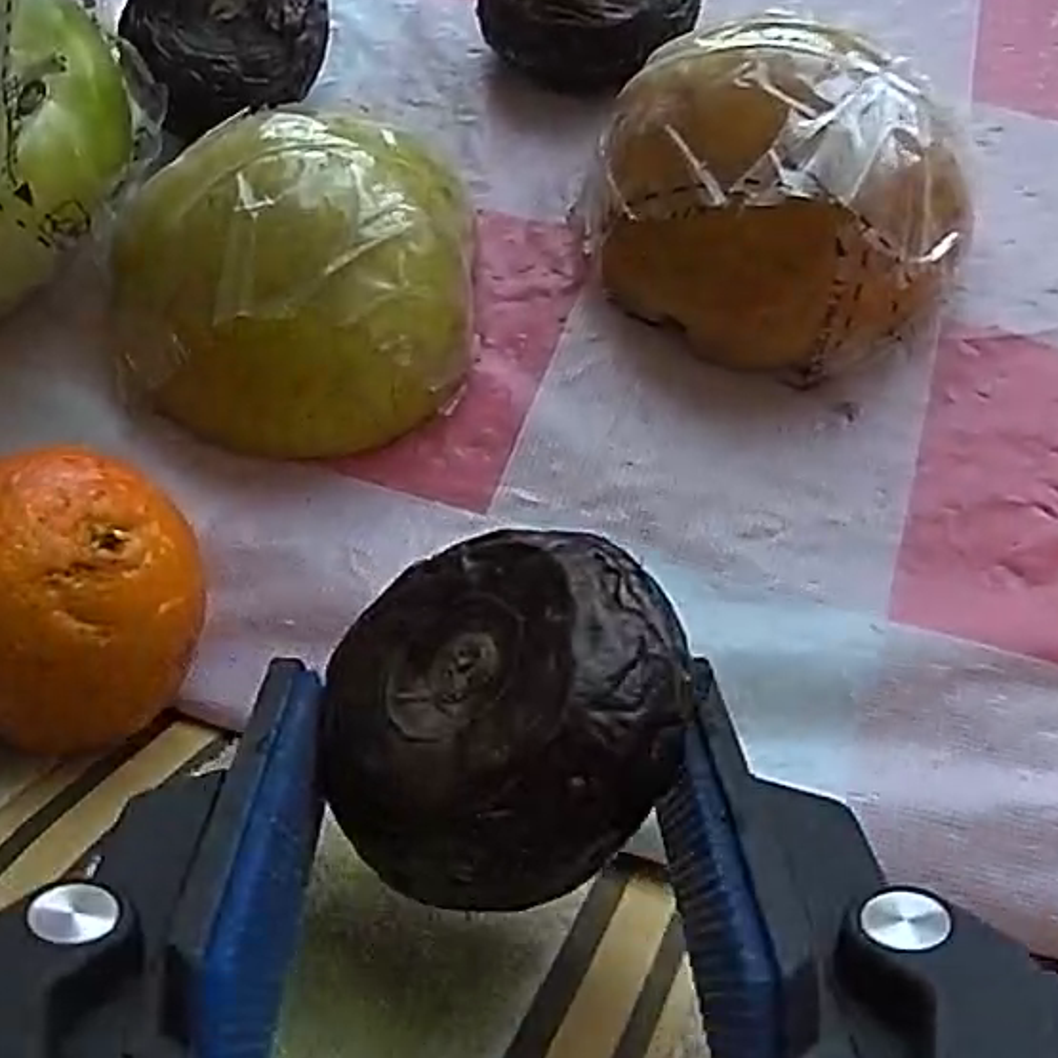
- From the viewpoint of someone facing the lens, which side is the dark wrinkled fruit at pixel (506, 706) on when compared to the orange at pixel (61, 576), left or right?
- Left.
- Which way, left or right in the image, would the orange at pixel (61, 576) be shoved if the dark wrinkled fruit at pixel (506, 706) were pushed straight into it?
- Left.
